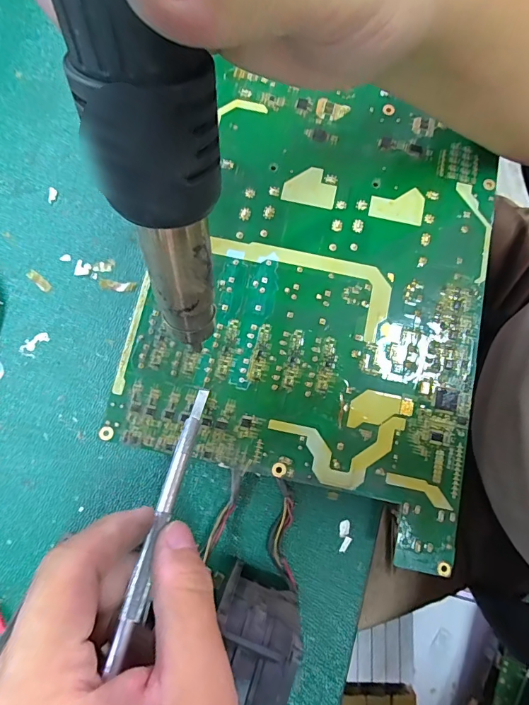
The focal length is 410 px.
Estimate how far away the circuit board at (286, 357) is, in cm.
23.8
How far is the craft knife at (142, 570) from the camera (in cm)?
18.2
